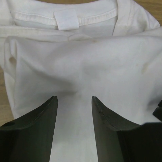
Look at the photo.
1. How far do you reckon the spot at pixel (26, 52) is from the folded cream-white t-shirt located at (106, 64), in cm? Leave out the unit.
9.1
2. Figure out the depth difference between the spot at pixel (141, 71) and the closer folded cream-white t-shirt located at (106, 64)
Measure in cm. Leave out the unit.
2.6
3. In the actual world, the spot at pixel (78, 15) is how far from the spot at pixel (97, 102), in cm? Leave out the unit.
13.1
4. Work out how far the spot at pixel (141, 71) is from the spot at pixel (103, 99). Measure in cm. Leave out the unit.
6.7
